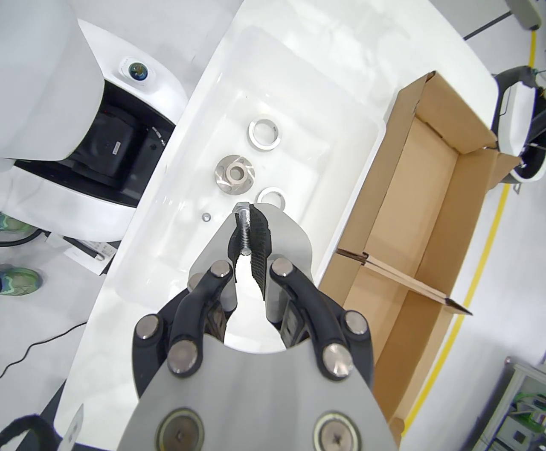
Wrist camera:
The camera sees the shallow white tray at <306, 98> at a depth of 31.5 cm.
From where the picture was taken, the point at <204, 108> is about 27.9 cm away.
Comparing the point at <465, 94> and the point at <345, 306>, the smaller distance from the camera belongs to the point at <345, 306>.
